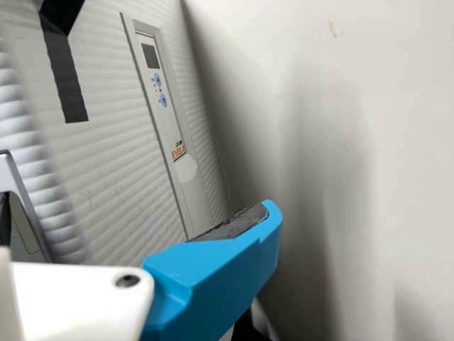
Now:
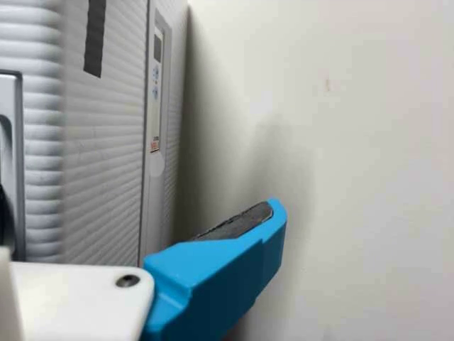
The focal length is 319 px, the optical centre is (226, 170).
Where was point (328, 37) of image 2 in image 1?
out of view
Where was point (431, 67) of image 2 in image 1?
out of view
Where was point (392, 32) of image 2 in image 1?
out of view
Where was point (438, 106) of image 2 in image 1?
out of view
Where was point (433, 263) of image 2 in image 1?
out of view
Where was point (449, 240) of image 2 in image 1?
out of view
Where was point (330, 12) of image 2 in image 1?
out of view
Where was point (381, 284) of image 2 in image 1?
out of view
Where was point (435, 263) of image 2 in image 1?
out of view
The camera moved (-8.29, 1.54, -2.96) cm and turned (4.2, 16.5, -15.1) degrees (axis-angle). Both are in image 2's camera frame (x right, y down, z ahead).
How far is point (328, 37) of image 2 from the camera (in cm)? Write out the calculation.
In image 1: out of view, so can't triangulate
Estimated depth ≈ 34.9 cm
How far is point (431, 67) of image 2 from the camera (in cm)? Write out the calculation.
In image 1: out of view, so can't triangulate
Estimated depth ≈ 33.3 cm
